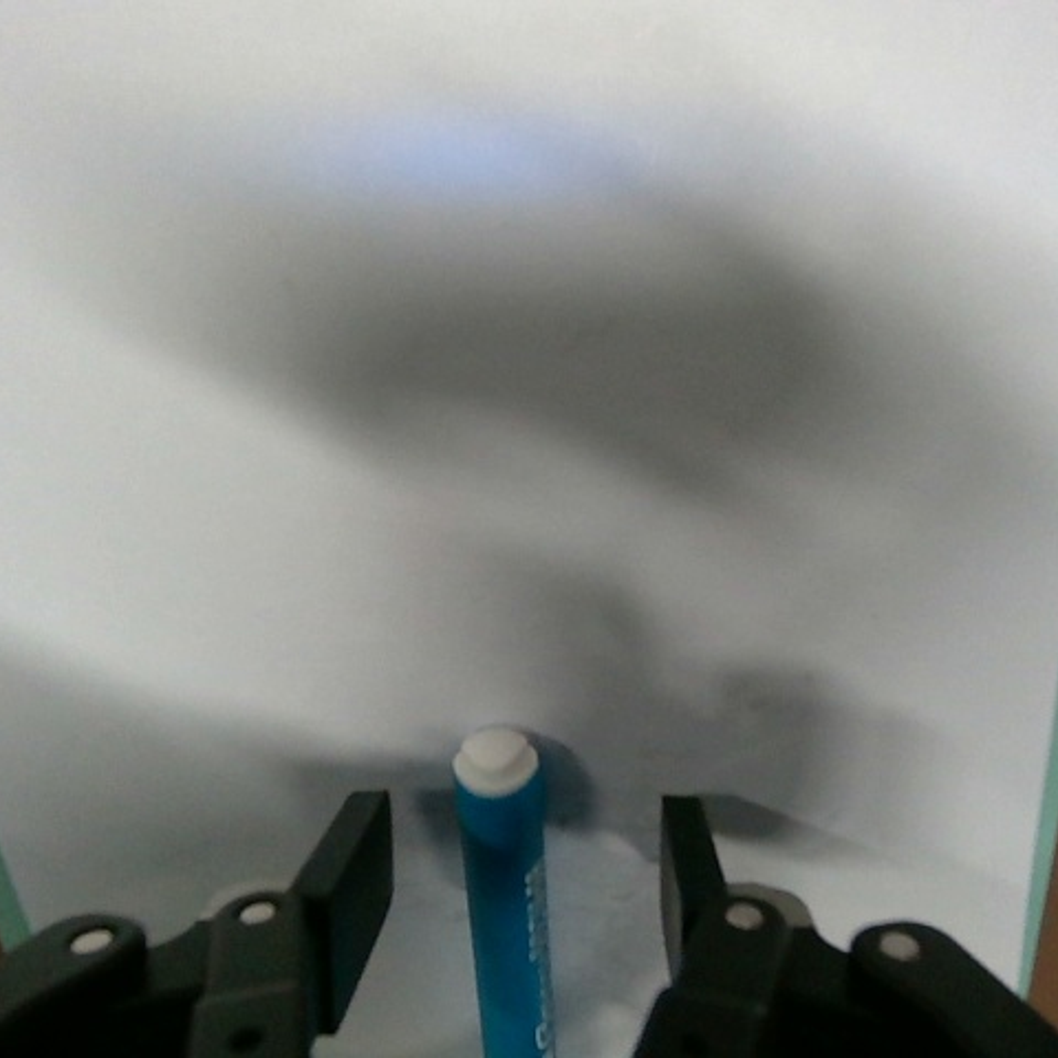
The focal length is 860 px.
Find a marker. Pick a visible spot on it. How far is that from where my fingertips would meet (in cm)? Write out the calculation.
Where the fingertips would meet: at (531, 843), depth ≈ 16.4 cm
Marker: at (503, 904), depth ≈ 15.7 cm
Ahead = object depth - fingertip depth = 15.7 - 16.4 = -0.7 cm
Right of the fingertips ≈ -0.5 cm
Down from the fingertips ≈ 0.9 cm
Straight-line distance = sqrt(ahead^2 + right^2 + down^2) = sqrt((-0.7)^2 + (-0.5)^2 + 0.9^2) = 1.2 cm
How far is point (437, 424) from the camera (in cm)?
13.9
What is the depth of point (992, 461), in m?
0.136
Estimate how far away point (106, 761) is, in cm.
16.8
